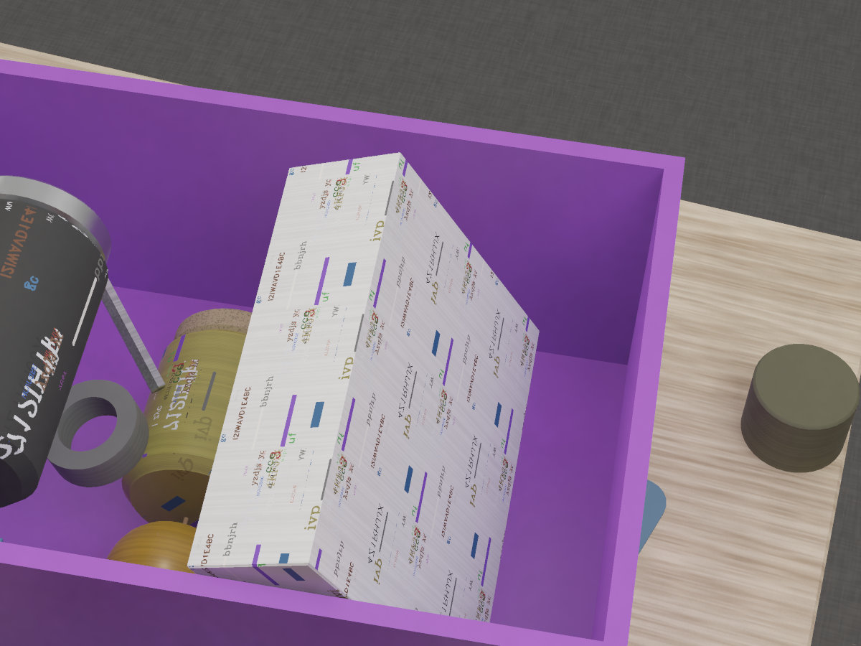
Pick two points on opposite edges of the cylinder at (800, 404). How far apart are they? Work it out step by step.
Actual span ≈ 7.2 cm
Edge pixels: (782, 469), (817, 346)
Apparent span = √((817 − 782)² + (469 − 346)²) = 128 px
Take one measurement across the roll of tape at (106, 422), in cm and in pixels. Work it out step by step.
Actual span ≈ 5.5 cm
Edge pixels: (84, 487), (119, 385)
Apparent span = √((119 − 84)² + (487 − 385)²) = 108 px
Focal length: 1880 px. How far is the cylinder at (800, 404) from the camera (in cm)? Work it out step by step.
Distance = focal length × actual span / apparent span = 1880 × 7.2 / 128 = 105.8 cm
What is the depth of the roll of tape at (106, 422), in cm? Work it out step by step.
Distance = focal length × actual span / apparent span = 1880 × 5.5 / 108 = 95.7 cm
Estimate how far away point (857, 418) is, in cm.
183.2
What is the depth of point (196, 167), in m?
1.032
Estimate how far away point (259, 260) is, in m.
1.085
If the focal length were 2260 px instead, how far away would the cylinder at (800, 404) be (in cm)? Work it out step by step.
Distance = focal length × actual span / apparent span = 2260 × 7.2 / 128 = 127.1 cm
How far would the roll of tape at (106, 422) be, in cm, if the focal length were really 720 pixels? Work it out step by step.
Distance = focal length × actual span / apparent span = 720 × 5.5 / 108 = 36.7 cm
